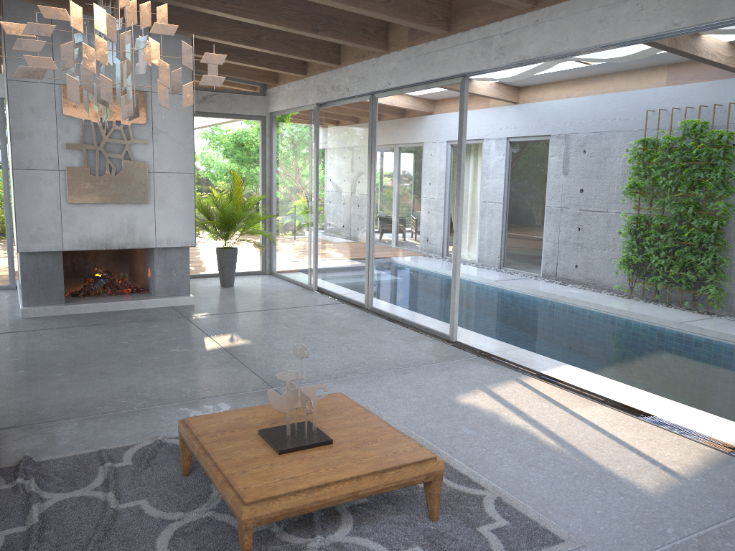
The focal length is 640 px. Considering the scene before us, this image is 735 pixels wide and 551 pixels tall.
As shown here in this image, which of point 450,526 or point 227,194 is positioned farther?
point 227,194

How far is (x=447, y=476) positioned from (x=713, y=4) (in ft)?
11.0

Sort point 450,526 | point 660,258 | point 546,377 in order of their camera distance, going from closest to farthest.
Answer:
point 450,526 → point 546,377 → point 660,258

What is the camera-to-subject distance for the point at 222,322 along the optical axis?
7.42 metres

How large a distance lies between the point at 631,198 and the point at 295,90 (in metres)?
5.24

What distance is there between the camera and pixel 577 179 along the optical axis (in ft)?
34.2

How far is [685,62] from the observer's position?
346 inches

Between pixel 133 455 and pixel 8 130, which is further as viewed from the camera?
pixel 8 130

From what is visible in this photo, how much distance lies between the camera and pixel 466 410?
4782 mm

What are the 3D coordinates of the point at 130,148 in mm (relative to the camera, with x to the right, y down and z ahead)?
(-2870, -1537, 7725)

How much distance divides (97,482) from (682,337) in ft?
21.4

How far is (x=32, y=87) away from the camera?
712 cm

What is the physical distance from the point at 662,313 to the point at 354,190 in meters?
4.38

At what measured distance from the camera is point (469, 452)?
405 centimetres

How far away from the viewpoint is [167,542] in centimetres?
298

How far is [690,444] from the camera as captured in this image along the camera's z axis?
168 inches

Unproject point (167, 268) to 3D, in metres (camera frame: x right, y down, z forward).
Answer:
(-2.60, -0.09, 8.28)

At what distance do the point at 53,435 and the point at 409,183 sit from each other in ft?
15.0

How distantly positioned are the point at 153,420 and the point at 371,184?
4490 mm

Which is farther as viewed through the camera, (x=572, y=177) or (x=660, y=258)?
(x=572, y=177)

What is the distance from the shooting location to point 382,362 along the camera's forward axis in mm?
5966

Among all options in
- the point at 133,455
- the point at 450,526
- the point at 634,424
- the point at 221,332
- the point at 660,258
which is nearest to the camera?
the point at 450,526

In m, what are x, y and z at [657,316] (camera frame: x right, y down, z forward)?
(3.74, 0.53, 8.23)
